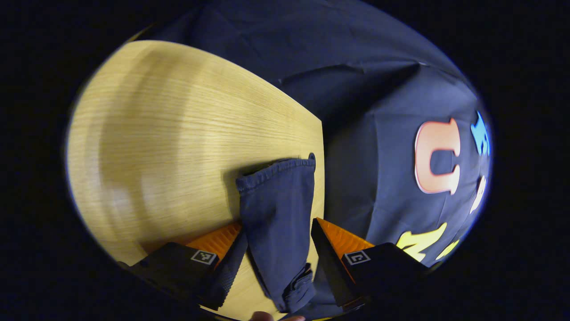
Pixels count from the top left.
For point 350,93 versus point 267,113, closer to the camera is point 267,113.
Between point 224,177 and point 203,125, the one more in the foreground is point 203,125.
The distance of point 271,256 from point 377,133 is about 18.4 in.
From where the picture was taken, point 271,256 is about 6.3 in away.
The distance separating point 261,133 and point 224,177 is roughly 3.1 in.
Between point 377,133 and point 261,133, the lens is nearest to point 261,133.
The 3D distance between point 267,113 and point 203,125 comes to 4.0 in.
